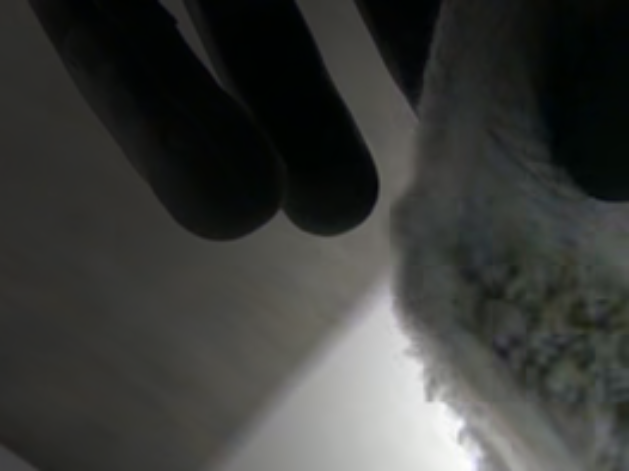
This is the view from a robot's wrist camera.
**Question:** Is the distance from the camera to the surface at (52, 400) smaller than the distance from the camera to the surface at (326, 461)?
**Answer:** nope

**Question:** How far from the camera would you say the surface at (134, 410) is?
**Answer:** ~685 mm

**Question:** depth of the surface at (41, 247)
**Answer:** ~652 mm

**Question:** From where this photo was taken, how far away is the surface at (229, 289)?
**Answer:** ~674 mm

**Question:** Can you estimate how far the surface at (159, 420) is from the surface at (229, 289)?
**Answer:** ~119 mm

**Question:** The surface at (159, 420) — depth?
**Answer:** ~690 mm

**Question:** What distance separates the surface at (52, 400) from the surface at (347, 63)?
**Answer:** ~341 mm

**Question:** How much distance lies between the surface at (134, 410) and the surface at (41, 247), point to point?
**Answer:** ~143 mm

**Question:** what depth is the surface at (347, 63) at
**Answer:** ~646 mm

